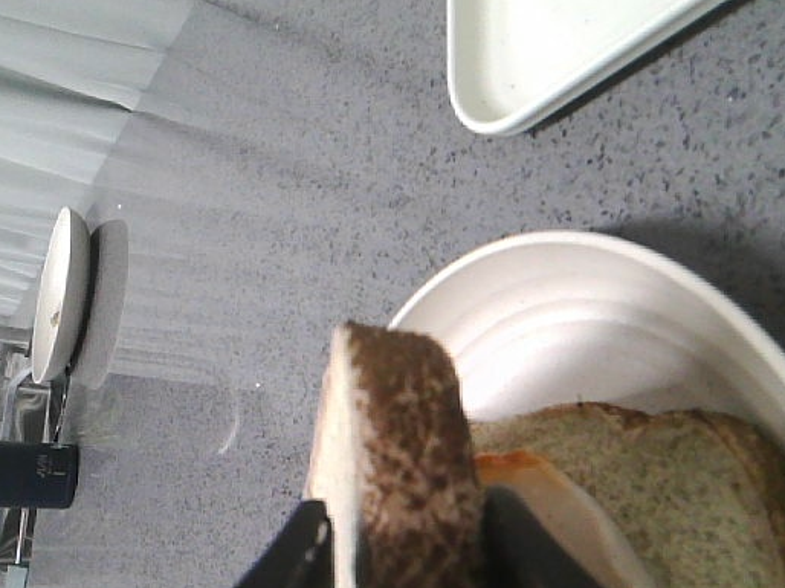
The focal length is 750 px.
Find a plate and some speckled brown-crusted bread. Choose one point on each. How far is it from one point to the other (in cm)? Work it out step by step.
Plate: pixel (545, 318), depth ≈ 20.0 cm
Speckled brown-crusted bread: pixel (709, 504), depth ≈ 14.1 cm
Gap in the image plane ≈ 4.1 cm
Depth gap = 20.0 − 14.1 = 5.9 cm
Distance = √(gap in the image plane² + depth gap²) = √(4.1² + 5.9²) = 7.2 cm
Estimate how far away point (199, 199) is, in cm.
54.3
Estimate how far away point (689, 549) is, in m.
0.14
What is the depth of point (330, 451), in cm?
12.4
